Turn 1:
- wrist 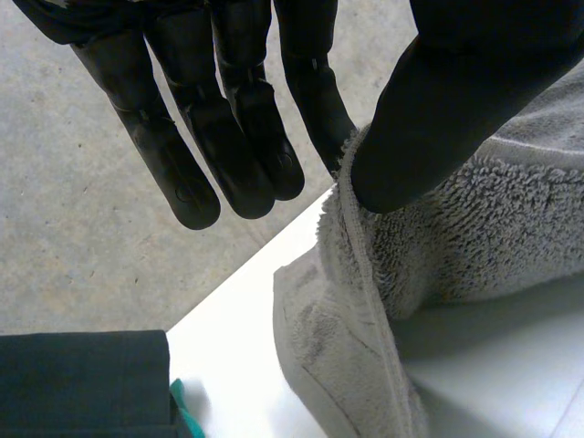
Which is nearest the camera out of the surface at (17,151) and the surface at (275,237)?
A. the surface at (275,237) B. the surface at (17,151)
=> B
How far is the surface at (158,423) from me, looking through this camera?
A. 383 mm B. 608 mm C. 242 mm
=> C
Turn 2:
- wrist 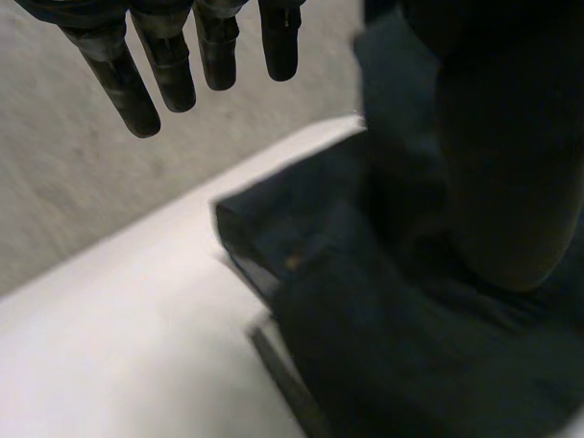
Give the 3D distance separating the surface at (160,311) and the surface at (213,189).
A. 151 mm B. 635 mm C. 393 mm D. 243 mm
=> C
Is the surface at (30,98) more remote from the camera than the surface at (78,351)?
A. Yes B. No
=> A
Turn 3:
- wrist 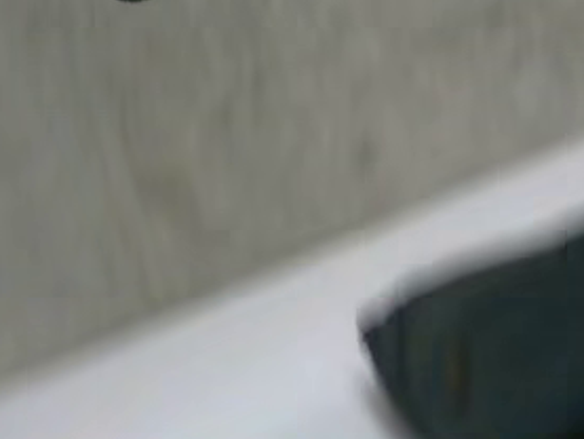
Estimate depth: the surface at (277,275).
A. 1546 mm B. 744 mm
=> B
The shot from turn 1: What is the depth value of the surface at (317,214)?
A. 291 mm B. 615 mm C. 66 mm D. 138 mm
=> B
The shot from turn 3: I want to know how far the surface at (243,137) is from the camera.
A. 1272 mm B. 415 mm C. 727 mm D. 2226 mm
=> C
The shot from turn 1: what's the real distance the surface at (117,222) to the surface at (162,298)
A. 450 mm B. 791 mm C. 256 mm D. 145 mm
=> D
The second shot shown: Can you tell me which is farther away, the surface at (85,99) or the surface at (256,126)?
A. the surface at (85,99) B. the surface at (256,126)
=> B
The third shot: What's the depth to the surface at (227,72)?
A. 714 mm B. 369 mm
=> A
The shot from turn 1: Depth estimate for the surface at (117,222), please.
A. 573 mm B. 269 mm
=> A
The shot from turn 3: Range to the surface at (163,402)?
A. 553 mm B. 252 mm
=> A
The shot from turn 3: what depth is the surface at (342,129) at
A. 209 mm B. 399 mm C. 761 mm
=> C
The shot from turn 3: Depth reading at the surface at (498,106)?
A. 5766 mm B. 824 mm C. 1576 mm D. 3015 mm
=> B
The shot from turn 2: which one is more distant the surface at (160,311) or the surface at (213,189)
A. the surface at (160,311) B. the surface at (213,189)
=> B
